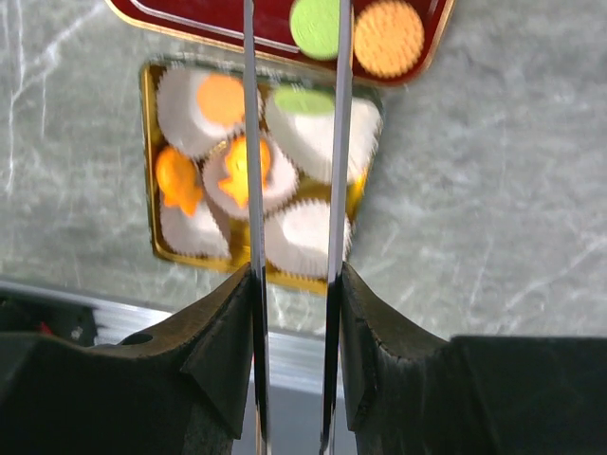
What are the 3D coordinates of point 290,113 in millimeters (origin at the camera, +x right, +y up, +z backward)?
(-15, 88, -293)

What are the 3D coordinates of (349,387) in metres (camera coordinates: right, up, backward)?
(0.011, -0.044, -0.101)

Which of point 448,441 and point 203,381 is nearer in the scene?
point 448,441

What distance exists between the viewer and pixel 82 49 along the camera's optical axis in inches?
11.87

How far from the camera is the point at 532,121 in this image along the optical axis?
0.930ft

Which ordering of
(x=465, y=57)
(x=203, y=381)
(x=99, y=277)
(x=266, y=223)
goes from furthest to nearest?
1. (x=99, y=277)
2. (x=266, y=223)
3. (x=465, y=57)
4. (x=203, y=381)

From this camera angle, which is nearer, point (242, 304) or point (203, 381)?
point (203, 381)

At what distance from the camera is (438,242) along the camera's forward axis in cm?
34.5

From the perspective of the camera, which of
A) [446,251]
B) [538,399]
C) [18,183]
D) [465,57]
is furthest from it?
[18,183]

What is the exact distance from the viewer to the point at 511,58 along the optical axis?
265 mm

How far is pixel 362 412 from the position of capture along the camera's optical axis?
7.4 cm

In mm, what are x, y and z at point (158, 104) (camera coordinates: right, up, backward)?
(-116, 93, -285)

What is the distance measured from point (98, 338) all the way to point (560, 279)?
534 millimetres

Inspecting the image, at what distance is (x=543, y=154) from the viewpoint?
294 millimetres

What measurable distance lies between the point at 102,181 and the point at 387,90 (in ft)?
0.914

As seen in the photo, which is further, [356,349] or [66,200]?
[66,200]

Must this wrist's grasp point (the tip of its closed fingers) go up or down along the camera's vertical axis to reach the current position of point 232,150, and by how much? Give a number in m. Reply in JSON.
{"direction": "up", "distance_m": 0.080}

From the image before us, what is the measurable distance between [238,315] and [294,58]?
0.745 ft

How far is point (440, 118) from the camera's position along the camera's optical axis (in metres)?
0.291

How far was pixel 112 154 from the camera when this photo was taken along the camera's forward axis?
1.132ft

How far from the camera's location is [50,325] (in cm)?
46.3

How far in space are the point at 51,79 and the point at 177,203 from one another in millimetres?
154

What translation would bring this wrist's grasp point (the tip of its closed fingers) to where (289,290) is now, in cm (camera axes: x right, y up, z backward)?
(-1.7, -5.0, -24.7)

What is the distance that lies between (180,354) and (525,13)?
30.2cm

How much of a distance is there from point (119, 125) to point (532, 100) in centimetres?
34.0

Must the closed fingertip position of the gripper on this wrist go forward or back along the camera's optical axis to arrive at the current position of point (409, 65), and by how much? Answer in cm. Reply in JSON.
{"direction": "forward", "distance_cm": 11.3}

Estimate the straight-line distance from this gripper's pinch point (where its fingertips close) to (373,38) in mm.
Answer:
190
